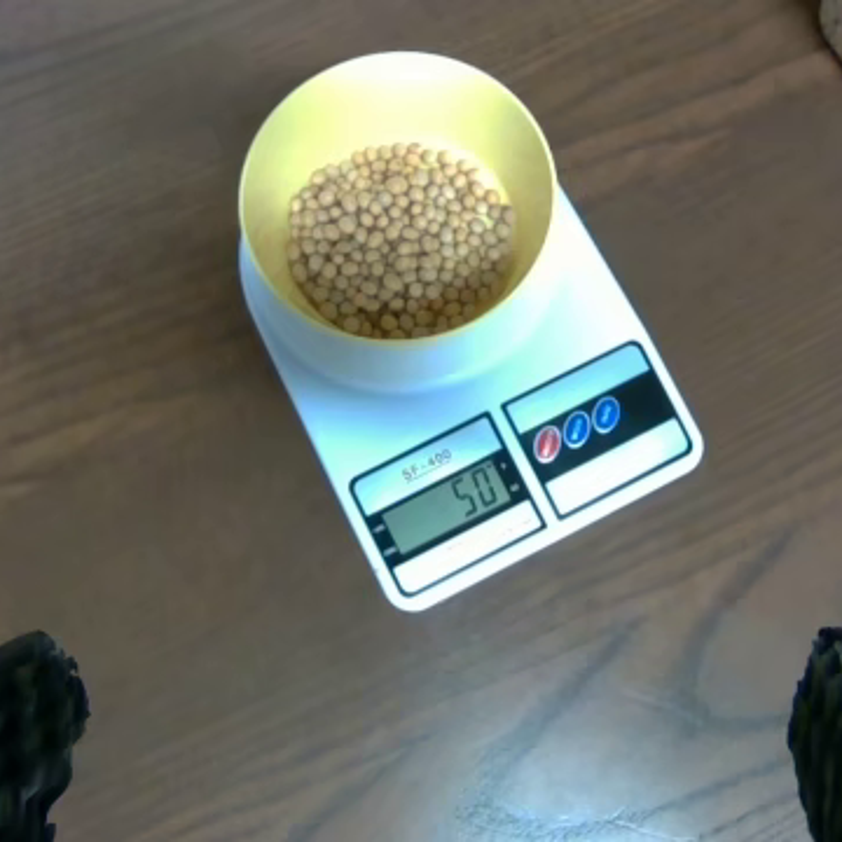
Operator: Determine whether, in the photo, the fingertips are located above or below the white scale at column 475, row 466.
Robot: below
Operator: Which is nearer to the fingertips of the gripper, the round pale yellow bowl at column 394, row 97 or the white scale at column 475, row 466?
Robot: white scale
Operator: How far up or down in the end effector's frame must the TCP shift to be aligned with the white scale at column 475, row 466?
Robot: down by 8.7 cm
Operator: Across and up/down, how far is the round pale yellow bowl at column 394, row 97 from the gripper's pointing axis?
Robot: left by 2.0 cm and up by 5.5 cm
